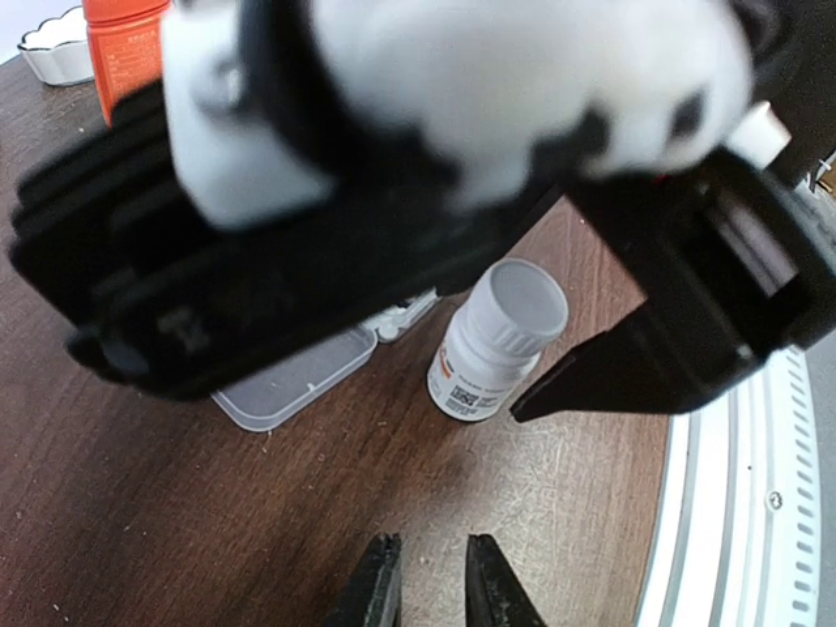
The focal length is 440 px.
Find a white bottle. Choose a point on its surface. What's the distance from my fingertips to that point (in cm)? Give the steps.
Where the fingertips would meet: at (434, 554), depth ≈ 9.3 cm
White bottle: at (515, 312), depth ≈ 12.4 cm
Forward = object depth − fingertip depth = 12.4 − 9.3 = 3.1 cm
Right of the fingertips ≈ 2.3 cm
Down from the fingertips ≈ -5.7 cm
Total distance = √(forward² + right² + down²) = √(3.1² + 2.3² + (-5.7)²) = 6.9 cm
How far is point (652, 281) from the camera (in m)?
0.063
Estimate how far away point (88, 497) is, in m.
0.118
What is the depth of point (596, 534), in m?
0.152
